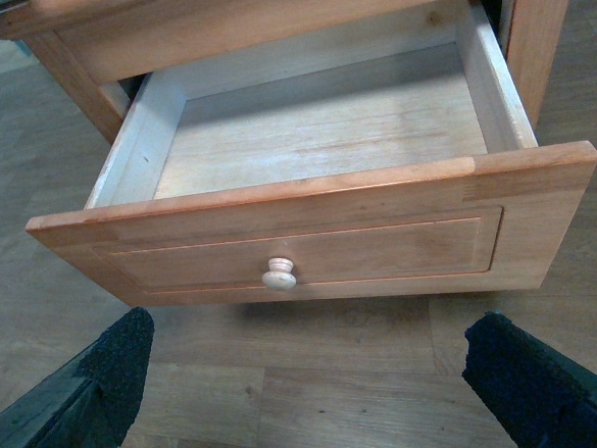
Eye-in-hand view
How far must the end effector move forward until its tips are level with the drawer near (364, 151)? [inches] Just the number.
11.9

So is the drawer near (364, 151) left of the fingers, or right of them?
right

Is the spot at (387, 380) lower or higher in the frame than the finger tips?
lower

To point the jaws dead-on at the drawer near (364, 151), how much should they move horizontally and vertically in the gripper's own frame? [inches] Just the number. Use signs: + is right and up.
[3.2, -2.4]

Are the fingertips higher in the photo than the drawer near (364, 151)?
no

